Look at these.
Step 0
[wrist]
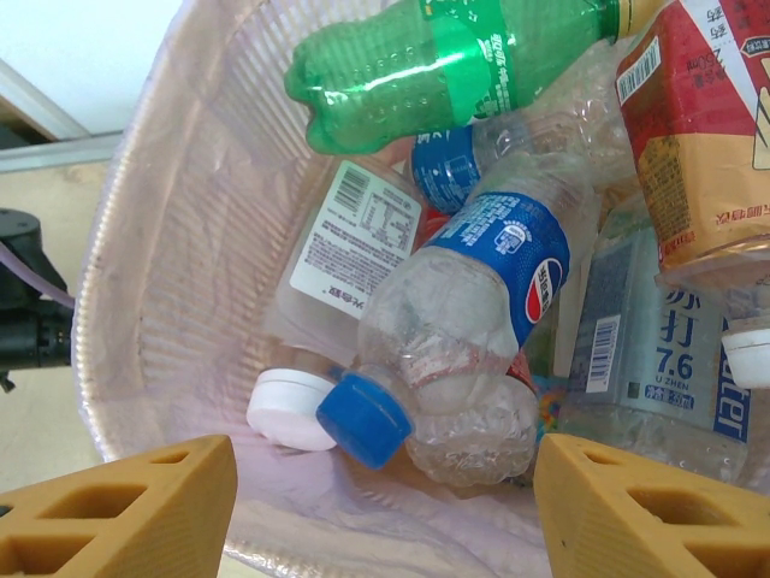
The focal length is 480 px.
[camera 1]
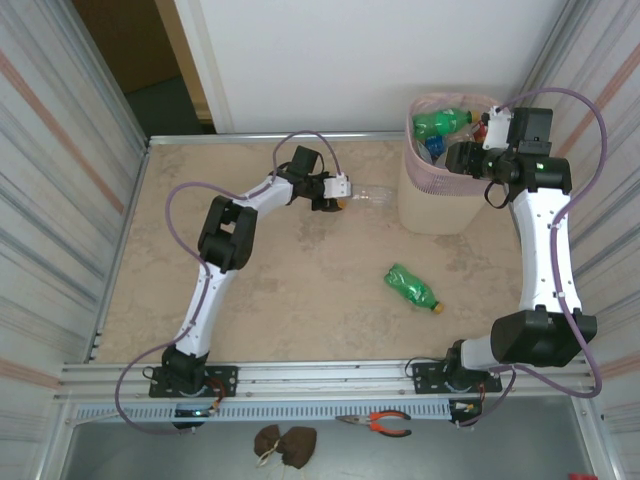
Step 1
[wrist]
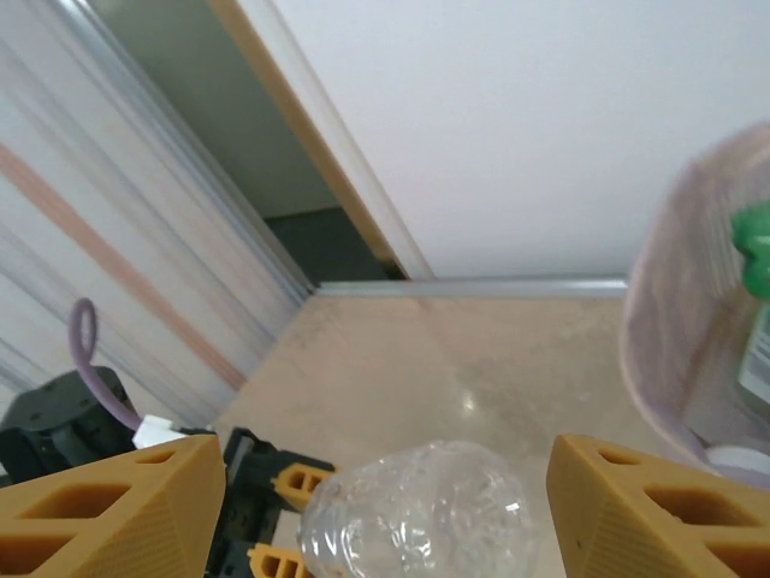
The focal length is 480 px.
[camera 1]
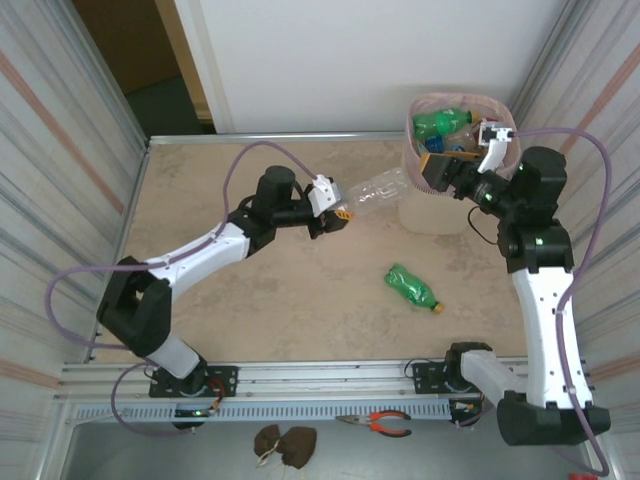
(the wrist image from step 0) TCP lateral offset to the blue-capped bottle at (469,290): 2.9 cm to the right
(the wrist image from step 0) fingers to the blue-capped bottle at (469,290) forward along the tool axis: 8.0 cm
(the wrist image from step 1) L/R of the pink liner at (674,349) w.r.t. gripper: right
